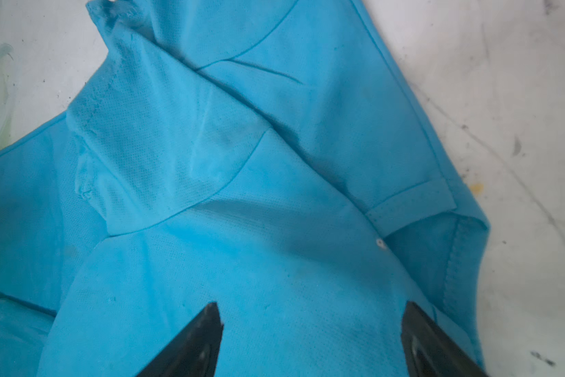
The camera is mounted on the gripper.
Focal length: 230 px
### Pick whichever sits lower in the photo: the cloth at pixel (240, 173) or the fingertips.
the fingertips

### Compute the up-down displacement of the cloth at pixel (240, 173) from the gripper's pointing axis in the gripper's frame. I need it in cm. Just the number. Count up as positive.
2.7

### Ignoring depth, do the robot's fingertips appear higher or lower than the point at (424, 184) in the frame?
lower

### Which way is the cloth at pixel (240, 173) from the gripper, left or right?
left

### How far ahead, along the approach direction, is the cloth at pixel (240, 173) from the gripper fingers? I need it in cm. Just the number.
7.1

